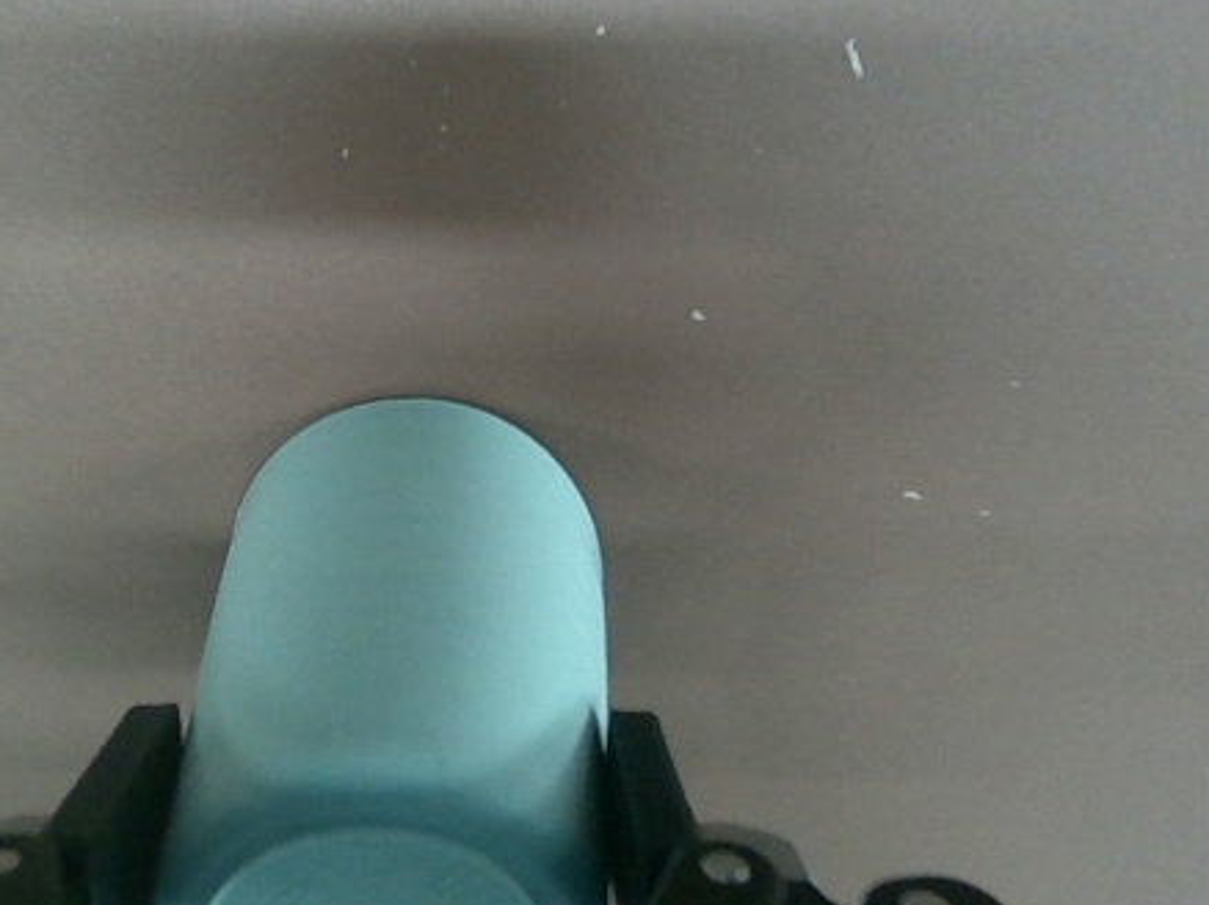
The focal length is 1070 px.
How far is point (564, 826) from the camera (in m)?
0.124
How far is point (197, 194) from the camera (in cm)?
17.3
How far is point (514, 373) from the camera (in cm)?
18.4
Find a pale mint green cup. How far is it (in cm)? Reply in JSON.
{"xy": [382, 853], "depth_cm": 11.7}
